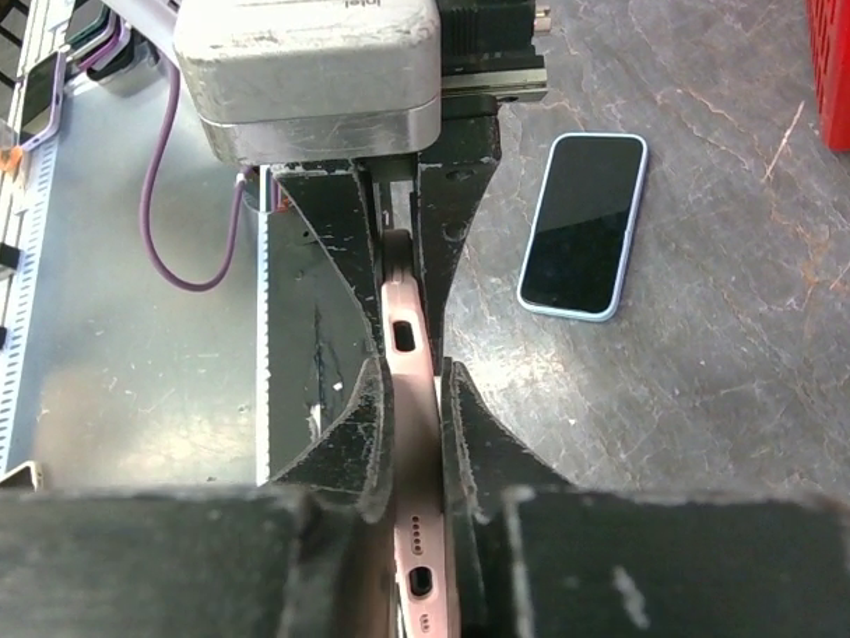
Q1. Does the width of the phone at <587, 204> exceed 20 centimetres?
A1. no

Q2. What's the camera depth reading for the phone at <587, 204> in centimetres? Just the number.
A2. 46.5

